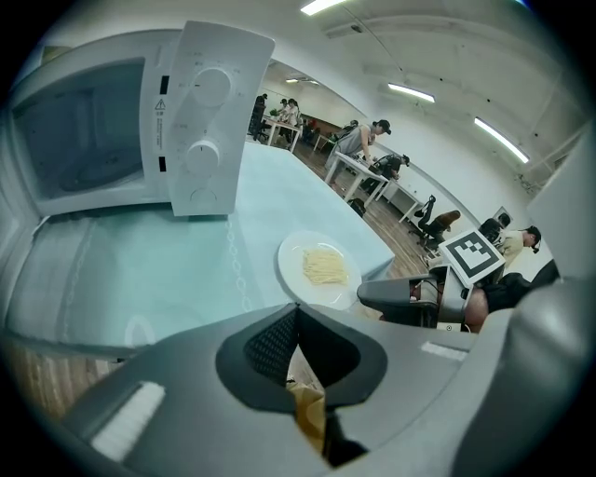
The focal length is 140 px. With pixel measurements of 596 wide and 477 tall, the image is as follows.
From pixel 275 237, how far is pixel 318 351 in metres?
0.196

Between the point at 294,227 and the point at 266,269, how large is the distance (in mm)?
118

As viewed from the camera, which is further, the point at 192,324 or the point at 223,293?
the point at 223,293

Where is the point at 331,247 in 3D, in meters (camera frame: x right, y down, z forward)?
(0.069, 0.024, 0.271)

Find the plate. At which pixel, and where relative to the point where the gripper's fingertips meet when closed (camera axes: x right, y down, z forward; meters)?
(294, 265), offset (-0.011, -0.007, 0.104)

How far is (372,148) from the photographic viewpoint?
4034 millimetres

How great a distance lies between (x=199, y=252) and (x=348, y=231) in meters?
0.331

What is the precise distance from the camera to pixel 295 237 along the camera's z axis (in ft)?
0.839

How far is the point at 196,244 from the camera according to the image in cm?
17.6

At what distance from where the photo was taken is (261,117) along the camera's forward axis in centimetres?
304.8

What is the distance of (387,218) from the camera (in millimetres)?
2917

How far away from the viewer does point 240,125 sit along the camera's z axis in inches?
5.06

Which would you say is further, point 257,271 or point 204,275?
point 257,271

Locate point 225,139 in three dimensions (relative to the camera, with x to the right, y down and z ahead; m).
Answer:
(-0.082, -0.111, 0.133)

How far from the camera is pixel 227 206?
206 mm

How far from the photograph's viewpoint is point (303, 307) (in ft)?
0.321

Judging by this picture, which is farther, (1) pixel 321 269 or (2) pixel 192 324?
(1) pixel 321 269

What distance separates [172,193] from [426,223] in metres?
4.181
